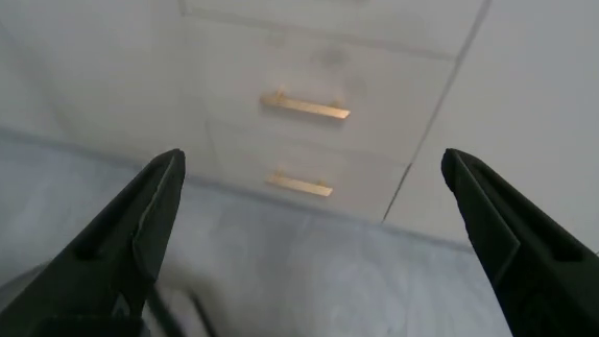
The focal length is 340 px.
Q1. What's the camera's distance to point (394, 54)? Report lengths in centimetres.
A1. Approximately 47.0 centimetres.

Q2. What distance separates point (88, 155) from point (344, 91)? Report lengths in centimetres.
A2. roughly 79.7 centimetres

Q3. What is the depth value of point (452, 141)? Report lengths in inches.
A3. It's about 22.3 inches away.

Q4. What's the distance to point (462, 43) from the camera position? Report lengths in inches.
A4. I'd estimate 17.2 inches.

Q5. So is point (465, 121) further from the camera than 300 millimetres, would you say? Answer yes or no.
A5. Yes.

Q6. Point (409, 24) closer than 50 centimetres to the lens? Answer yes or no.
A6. Yes.

